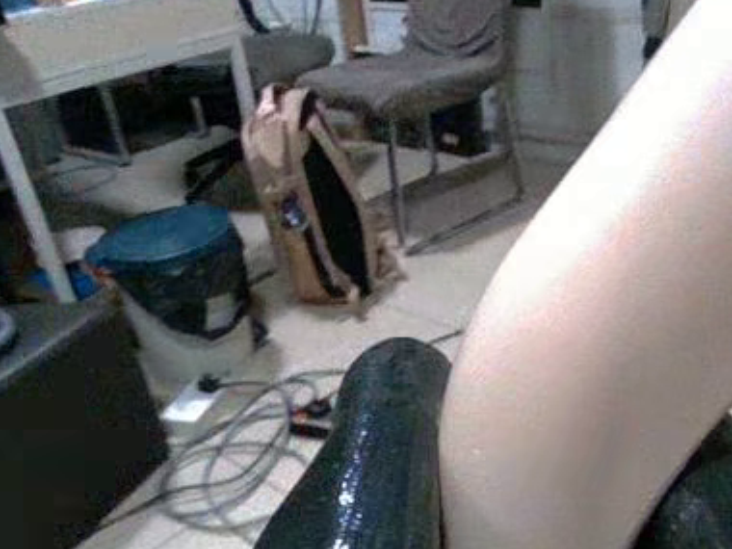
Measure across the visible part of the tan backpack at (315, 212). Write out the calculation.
Physical size ~ 43.6 cm
Edges: (262, 98), (358, 305)
Apparent size = sqrt((358 - 262)**2 + (305 - 98)**2) = 228 px
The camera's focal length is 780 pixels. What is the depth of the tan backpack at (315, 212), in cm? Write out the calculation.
Depth = focal length * physical size / apparent size = 780 * 43.6 / 228 = 149.2 cm
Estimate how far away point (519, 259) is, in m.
0.067
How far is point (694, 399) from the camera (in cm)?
6.2
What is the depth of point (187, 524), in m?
1.139
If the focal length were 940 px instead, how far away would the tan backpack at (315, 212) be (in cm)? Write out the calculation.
Depth = focal length * physical size / apparent size = 940 * 43.6 / 228 = 179.8 cm
